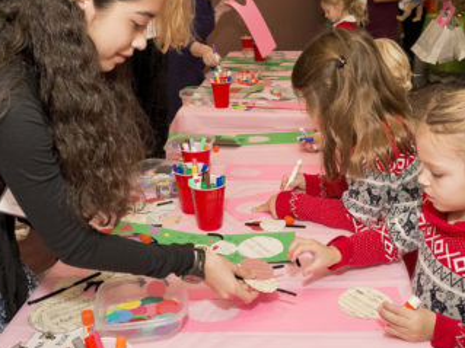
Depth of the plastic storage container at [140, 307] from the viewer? About 100.9cm.
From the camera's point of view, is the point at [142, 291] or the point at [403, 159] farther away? The point at [403, 159].
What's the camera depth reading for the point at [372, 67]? About 136.5cm.
